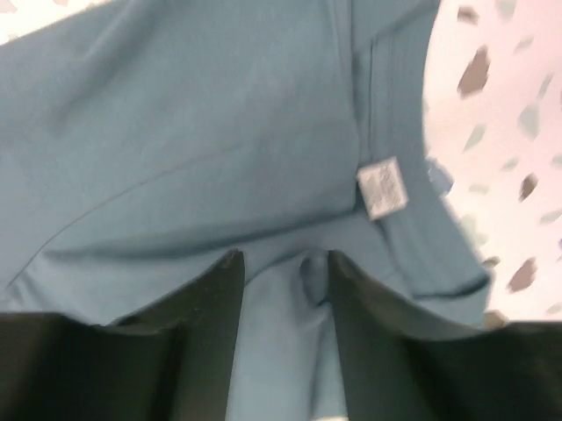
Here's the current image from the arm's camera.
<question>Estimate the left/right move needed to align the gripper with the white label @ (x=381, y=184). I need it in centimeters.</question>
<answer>5.1 cm to the right</answer>
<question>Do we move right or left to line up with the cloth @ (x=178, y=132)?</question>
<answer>left</answer>
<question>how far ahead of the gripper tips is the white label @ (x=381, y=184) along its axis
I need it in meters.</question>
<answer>0.048 m</answer>
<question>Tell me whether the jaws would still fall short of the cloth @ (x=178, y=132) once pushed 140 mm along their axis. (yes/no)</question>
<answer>no</answer>
